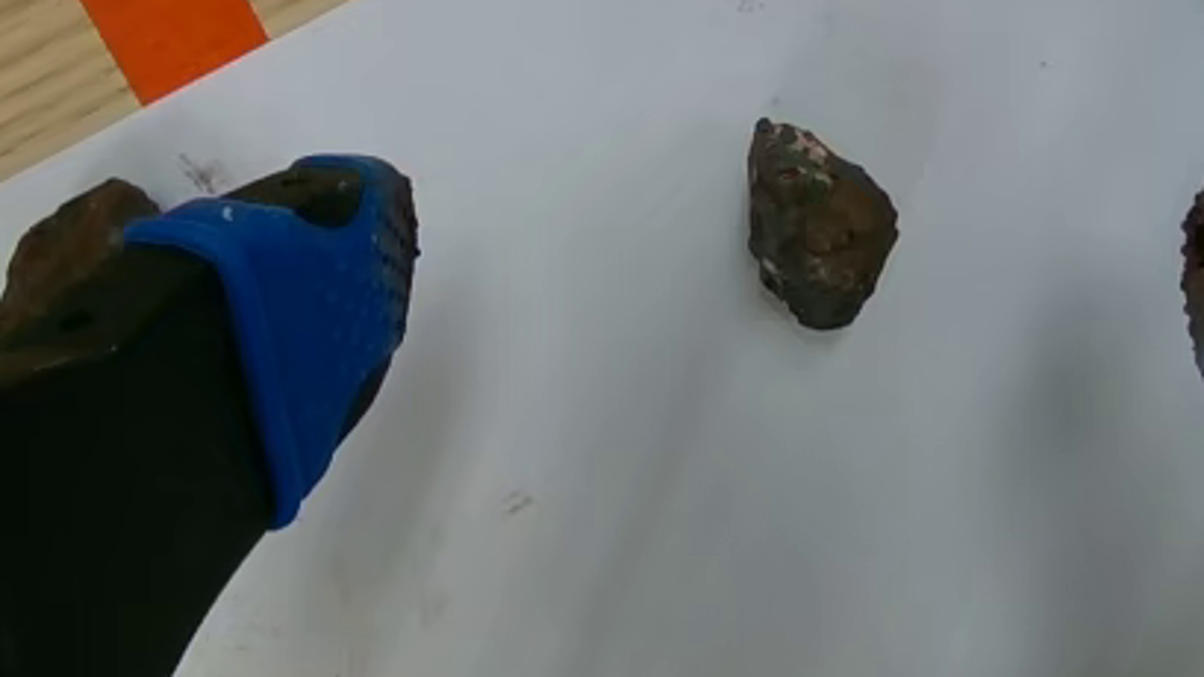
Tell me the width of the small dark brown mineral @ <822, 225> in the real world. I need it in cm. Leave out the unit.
1.8
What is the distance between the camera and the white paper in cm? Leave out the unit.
17.3
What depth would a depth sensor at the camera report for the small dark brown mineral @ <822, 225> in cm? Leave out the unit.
14.5
